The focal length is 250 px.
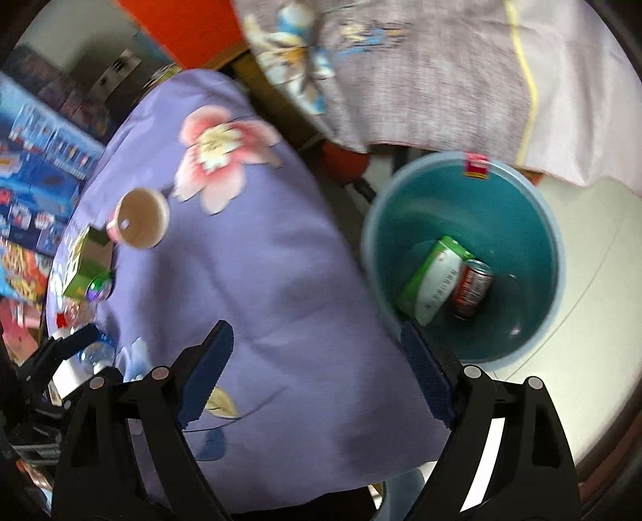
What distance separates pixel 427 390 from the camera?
0.260 ft

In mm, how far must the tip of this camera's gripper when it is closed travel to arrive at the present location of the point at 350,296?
53

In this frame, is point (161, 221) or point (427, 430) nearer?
point (427, 430)

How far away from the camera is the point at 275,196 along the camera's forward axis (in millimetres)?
201

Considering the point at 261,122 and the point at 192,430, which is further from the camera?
the point at 261,122

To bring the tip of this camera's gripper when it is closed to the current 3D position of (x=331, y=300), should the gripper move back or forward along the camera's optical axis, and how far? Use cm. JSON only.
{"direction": "forward", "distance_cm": 4.3}

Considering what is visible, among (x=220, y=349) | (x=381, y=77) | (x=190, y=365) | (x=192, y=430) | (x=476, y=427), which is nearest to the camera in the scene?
(x=476, y=427)

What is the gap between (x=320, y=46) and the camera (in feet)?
1.08

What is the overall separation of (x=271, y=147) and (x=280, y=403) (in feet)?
0.84

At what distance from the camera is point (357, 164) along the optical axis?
68.8 cm

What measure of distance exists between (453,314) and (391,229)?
0.714 feet

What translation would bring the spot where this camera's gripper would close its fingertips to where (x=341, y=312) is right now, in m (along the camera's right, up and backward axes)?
(0.016, -0.001, -0.039)

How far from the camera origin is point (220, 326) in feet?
0.34

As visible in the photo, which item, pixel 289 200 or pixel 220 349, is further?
pixel 289 200

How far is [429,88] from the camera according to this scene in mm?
222

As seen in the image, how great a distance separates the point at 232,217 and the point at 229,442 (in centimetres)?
20.5

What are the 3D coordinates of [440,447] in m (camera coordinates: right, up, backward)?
(0.096, -0.148, -0.133)

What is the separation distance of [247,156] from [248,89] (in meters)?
0.37

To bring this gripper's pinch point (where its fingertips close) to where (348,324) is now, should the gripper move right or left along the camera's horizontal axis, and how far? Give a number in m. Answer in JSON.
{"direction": "right", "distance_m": 0.020}

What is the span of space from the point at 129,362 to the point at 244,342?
207mm

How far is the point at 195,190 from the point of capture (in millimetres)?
242

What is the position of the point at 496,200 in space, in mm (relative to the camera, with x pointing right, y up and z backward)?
(229, 75, -249)

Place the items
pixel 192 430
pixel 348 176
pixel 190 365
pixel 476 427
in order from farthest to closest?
pixel 348 176, pixel 192 430, pixel 190 365, pixel 476 427

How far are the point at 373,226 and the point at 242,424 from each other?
0.22 m

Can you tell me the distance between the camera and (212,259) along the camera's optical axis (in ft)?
0.69

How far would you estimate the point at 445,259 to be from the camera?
0.40 metres

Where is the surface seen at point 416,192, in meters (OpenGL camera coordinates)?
(0.115, 0.077, -0.266)
